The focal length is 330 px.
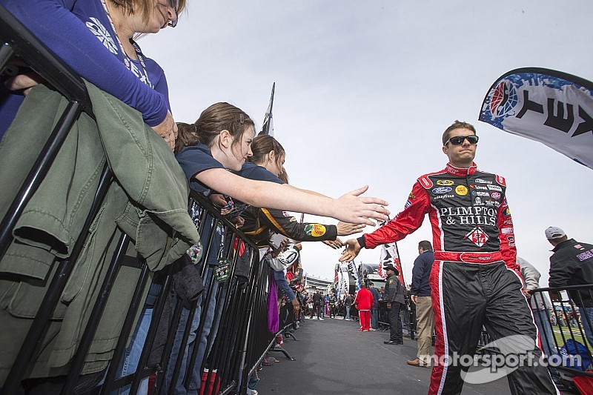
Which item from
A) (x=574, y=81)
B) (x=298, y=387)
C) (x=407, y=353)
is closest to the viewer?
(x=574, y=81)

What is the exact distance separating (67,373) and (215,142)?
151cm

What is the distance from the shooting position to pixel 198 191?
61.2 inches

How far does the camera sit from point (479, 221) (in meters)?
2.78

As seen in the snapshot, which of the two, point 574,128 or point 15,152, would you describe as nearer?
point 15,152

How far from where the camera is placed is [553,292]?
3875 mm

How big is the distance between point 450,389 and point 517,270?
3.60 ft

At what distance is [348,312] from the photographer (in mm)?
25672

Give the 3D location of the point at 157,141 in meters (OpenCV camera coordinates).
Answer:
(-0.45, -0.18, 1.05)

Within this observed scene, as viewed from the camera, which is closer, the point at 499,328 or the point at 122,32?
the point at 122,32

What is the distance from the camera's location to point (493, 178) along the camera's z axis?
3.00 m

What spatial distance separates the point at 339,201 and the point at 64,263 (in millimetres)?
905

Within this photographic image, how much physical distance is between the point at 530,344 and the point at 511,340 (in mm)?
110

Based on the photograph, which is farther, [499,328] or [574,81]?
[574,81]

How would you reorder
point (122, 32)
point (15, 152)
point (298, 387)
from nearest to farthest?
1. point (15, 152)
2. point (122, 32)
3. point (298, 387)

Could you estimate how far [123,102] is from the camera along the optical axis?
3.15 ft

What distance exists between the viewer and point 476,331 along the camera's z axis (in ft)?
8.16

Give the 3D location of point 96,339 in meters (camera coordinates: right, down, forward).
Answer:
(-0.62, 0.44, 1.01)

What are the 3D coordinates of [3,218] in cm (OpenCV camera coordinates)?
(-63, 4, 70)

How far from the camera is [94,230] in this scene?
0.92 metres

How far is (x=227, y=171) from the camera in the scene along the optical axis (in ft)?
4.66

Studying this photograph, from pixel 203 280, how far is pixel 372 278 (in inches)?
1308

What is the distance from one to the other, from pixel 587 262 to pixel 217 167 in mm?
5529
